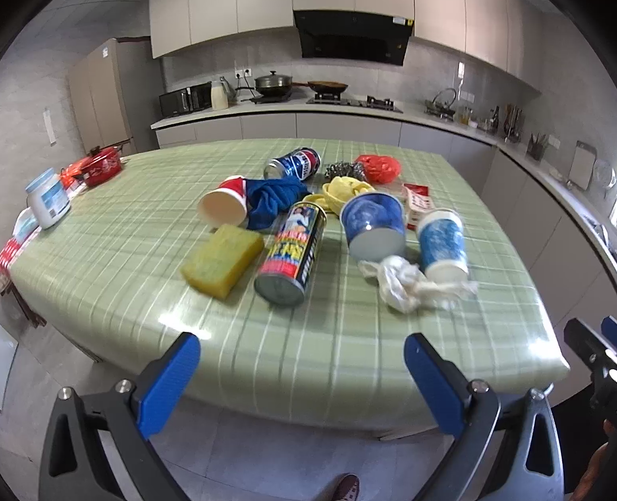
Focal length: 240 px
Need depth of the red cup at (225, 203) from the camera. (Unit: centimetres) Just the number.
31.8
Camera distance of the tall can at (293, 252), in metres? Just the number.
0.237
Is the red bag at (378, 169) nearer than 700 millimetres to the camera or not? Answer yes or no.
yes
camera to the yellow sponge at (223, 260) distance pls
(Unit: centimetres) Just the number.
26.3
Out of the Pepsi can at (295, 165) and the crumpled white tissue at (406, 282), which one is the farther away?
Pepsi can
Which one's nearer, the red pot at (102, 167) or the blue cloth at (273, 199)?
blue cloth
